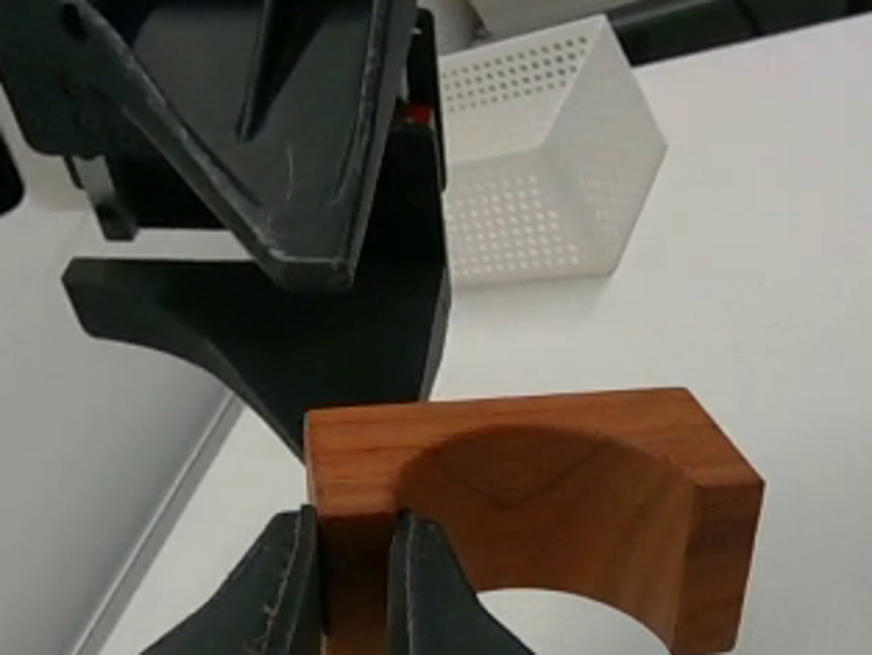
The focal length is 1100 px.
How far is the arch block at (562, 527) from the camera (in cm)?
14.9
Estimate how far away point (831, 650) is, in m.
0.428
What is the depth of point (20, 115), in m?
0.258
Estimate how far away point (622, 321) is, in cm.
62.3
